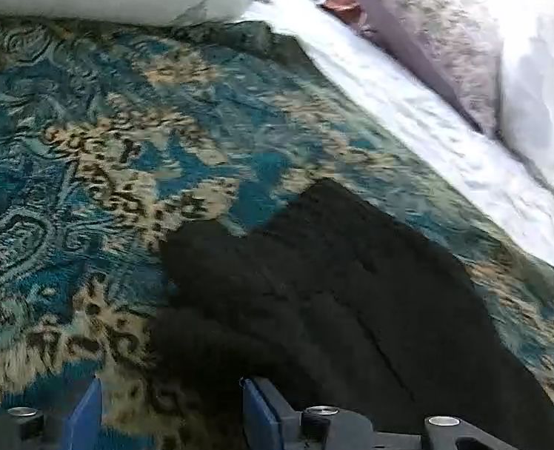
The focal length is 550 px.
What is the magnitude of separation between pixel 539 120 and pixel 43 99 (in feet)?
2.85

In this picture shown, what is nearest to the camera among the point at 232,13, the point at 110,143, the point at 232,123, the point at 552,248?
the point at 110,143

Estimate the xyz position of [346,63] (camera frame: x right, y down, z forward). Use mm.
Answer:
(102, -224, 744)

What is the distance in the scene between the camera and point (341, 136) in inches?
18.51

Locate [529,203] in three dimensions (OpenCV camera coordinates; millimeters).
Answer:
(362, -34, 728)

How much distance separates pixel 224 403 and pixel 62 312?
66 millimetres

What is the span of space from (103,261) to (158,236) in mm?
35

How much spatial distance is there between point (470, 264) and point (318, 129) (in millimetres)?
165

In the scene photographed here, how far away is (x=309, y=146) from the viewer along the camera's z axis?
0.40m

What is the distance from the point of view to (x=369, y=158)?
0.47 metres

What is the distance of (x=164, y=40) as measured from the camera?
43.5 cm

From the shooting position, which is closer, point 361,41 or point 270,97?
point 270,97

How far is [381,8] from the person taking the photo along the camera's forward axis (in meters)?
0.97

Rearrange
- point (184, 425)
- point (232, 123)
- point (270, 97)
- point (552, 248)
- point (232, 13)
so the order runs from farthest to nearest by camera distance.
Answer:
point (552, 248)
point (232, 13)
point (270, 97)
point (232, 123)
point (184, 425)

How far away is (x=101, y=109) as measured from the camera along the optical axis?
306 millimetres

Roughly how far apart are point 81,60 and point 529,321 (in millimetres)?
379

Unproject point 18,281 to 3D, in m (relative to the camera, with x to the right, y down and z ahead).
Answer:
(-0.091, 0.020, 0.179)

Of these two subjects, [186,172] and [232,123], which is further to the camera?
[232,123]

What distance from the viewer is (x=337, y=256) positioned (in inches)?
9.74

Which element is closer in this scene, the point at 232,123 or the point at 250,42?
the point at 232,123

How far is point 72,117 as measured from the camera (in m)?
0.28

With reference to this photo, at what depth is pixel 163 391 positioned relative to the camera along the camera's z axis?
0.592ft

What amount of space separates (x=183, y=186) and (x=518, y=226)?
0.45 metres
